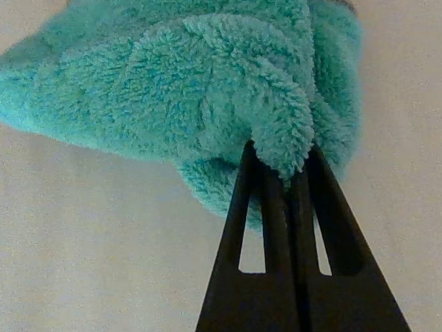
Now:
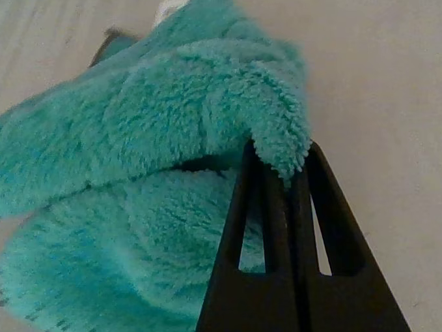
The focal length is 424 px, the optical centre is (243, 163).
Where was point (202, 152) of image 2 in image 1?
moved
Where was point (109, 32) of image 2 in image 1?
out of view
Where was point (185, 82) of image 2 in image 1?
moved
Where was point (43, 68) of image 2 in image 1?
out of view
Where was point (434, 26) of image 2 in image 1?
out of view
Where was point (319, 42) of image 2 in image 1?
out of view
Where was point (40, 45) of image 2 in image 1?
out of view
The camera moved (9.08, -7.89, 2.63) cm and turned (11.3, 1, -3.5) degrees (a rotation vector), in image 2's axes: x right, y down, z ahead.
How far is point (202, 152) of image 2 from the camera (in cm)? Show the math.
Same point in image 1: it moved, so can't triangulate
Depth ~ 14.5 cm
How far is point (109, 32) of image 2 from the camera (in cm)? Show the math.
Same point in image 1: out of view, so can't triangulate
Depth ~ 24.9 cm
